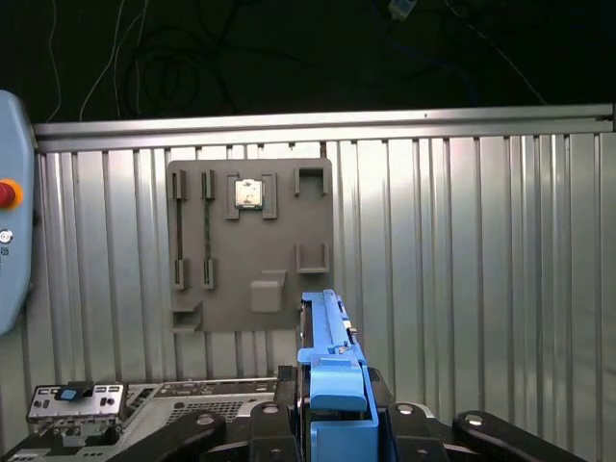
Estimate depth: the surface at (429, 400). 50.3 cm
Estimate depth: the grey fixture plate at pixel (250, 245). 48.0 cm
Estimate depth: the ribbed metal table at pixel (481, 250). 49.7 cm
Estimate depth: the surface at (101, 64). 128.9 cm
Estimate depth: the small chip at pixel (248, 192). 46.6 cm
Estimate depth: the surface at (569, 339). 50.4 cm
